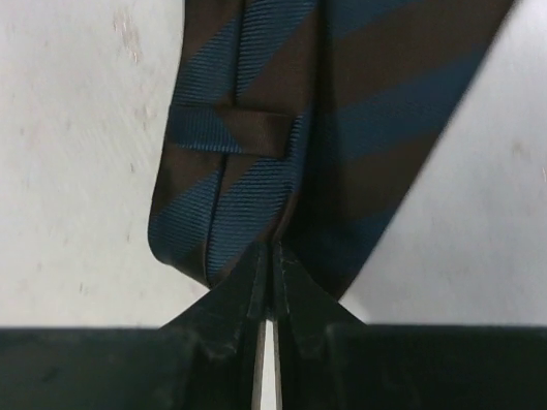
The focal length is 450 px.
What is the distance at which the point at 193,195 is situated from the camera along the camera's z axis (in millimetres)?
172

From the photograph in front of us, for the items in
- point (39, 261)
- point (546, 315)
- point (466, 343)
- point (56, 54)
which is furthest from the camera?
point (39, 261)

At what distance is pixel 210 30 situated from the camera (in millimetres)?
163

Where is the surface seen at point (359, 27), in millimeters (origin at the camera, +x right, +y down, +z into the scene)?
(29, -59, 148)

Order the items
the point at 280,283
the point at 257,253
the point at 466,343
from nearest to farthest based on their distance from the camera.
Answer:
1. the point at 466,343
2. the point at 280,283
3. the point at 257,253

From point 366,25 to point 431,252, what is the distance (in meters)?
0.083

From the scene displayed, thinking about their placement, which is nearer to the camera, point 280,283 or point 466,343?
point 466,343

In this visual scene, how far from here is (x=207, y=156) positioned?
0.170 m

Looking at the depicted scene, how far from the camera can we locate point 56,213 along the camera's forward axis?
0.746ft

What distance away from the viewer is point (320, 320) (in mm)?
85

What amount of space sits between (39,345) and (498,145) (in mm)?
147

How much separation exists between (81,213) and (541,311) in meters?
0.202

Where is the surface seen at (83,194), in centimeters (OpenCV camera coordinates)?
(-9.2, -0.5, 21.7)

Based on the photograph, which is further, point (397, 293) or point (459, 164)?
point (397, 293)

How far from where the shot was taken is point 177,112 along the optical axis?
0.573 feet

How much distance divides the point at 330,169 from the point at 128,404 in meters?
0.140

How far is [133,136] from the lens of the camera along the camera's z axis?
19.8cm

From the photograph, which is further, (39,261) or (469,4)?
(39,261)

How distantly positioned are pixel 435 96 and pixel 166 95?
0.347ft

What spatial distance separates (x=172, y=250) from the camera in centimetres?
18.0

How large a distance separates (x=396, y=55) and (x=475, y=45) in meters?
0.024

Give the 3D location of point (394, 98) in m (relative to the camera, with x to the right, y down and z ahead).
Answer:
(0.041, -0.036, 0.151)

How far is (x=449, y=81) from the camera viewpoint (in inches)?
5.67
